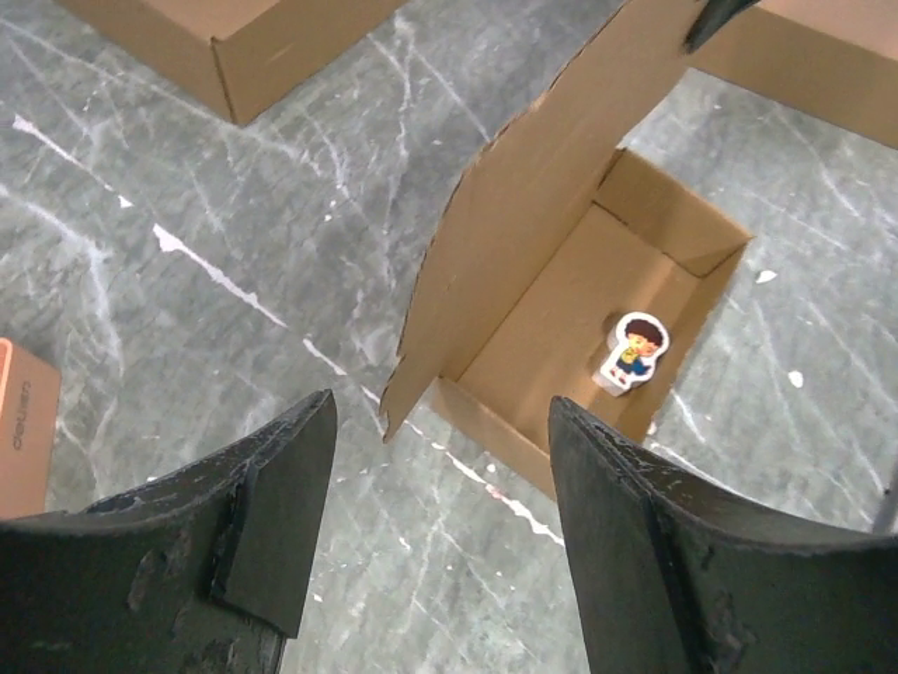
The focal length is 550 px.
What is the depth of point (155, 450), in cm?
27.2
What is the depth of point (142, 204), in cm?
32.0
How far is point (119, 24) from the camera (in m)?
0.34
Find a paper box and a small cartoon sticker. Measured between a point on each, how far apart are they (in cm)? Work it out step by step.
Paper box: at (821, 56), depth ≈ 38.6 cm
Small cartoon sticker: at (640, 340), depth ≈ 31.3 cm
Gap in the image plane ≈ 25.4 cm
Depth gap = 38.6 - 31.3 = 7.3 cm
Distance = sqrt(gap in the image plane^2 + depth gap^2) = sqrt(25.4^2 + 7.3^2) = 26.4 cm
